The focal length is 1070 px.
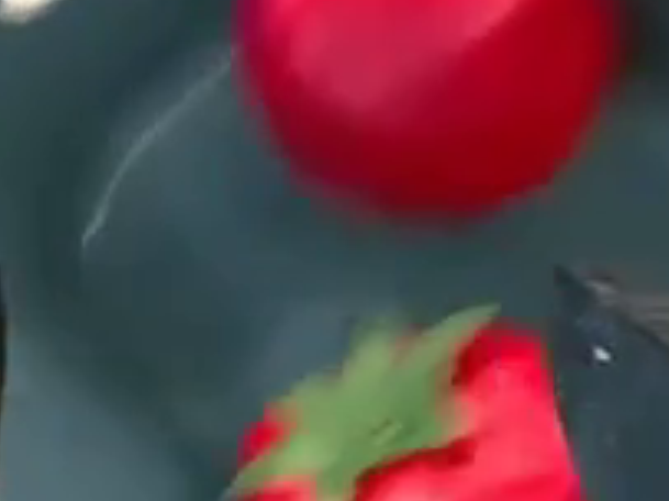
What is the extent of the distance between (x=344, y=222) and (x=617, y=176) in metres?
0.054

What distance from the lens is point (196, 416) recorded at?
22.5 centimetres

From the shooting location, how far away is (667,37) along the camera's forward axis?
20.0 cm

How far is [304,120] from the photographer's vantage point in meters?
0.182

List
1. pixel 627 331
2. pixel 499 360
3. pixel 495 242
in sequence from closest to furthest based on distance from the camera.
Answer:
pixel 627 331
pixel 499 360
pixel 495 242

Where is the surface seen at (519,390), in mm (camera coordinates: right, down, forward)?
(27, 20, 167)

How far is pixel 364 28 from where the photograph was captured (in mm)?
173

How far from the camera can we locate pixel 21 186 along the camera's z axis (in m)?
0.216

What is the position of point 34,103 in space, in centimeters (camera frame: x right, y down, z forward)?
(-6.1, -3.0, 20.9)

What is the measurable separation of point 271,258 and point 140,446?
4.7 cm

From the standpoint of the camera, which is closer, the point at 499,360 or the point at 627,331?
the point at 627,331

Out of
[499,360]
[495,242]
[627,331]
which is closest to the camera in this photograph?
[627,331]

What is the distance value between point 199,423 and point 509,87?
0.317 feet

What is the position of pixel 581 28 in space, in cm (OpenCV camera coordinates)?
(4.1, -3.8, 18.2)

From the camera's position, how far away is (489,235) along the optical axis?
8.61 inches

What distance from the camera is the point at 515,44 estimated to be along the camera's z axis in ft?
0.577

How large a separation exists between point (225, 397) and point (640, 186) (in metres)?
0.093

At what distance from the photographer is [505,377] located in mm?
170

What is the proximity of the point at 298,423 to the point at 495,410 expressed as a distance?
33mm

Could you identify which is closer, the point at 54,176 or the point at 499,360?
the point at 499,360

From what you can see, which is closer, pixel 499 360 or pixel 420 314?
pixel 499 360

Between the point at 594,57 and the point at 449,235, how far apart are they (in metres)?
0.050

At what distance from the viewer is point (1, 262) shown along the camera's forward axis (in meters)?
0.208
